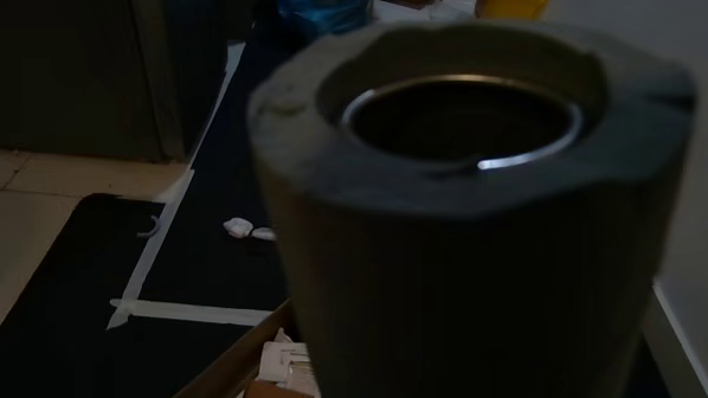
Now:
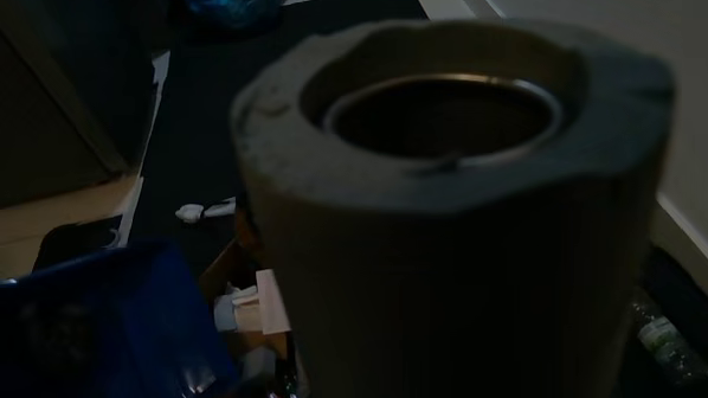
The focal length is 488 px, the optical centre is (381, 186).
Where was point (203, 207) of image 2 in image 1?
[252, 226]
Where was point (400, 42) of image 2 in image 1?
on the gripper
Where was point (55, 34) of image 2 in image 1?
[174, 17]
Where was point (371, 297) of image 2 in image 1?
on the gripper
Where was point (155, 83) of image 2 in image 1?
[225, 72]
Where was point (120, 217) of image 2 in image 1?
[163, 205]
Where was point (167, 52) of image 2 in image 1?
[242, 44]
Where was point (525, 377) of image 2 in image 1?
on the gripper
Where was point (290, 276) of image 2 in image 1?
on the gripper
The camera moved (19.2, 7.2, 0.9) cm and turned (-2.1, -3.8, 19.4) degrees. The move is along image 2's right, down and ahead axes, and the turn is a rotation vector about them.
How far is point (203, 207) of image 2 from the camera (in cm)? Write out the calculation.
Match in image 1: (252, 226)
Lens distortion: small
Without the rotation = (252, 226) rotated by (2.1, 3.8, -19.4) degrees = (303, 242)
Shift in x = 303 - 203 = 100 px
Pixels from centre = 303 - 381 = -78 px
Depth = (focal length * move right - pixels from centre * move ahead) / shift = (488 * 19.2 - (-78) * 0.9) / 100 = (9369.6 - (-70.2)) / 100 = 9439.8 / 100 = 94.4 cm
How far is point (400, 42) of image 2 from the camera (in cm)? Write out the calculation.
Match in image 1: it moves with the camera, so can't triangulate
Depth by eye: about 8.6 cm
